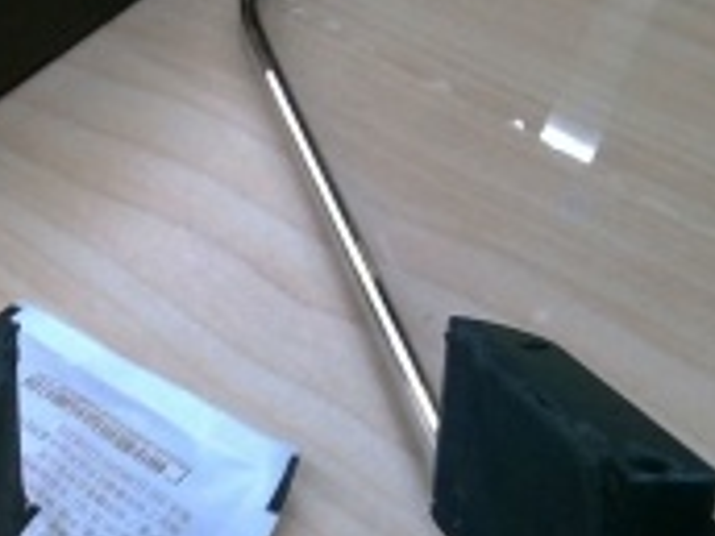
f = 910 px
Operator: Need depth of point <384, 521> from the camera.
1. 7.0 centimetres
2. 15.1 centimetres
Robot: 2. 15.1 centimetres
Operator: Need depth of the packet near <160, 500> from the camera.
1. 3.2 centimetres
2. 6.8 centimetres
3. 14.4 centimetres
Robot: 3. 14.4 centimetres
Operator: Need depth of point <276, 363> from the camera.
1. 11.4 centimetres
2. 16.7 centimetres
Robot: 2. 16.7 centimetres
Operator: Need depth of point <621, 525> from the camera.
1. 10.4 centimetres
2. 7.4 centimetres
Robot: 2. 7.4 centimetres
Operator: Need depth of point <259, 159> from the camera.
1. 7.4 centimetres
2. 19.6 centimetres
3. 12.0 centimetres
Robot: 2. 19.6 centimetres
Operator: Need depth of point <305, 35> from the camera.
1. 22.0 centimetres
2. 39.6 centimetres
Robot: 1. 22.0 centimetres
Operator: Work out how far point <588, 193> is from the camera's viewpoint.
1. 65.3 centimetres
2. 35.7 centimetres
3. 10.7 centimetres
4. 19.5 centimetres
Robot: 4. 19.5 centimetres
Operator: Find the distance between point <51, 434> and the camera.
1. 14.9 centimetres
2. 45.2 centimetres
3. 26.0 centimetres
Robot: 1. 14.9 centimetres
